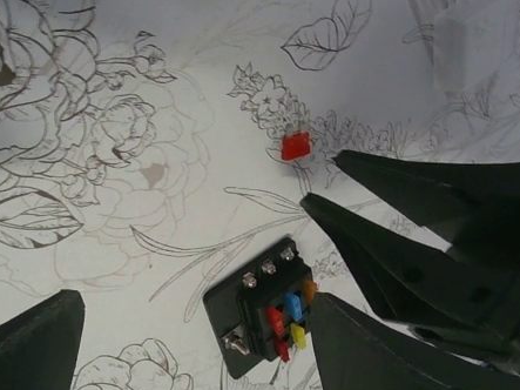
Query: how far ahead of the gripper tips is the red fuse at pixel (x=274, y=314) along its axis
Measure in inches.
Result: approximately 2.4 in
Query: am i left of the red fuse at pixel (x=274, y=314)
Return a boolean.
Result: true
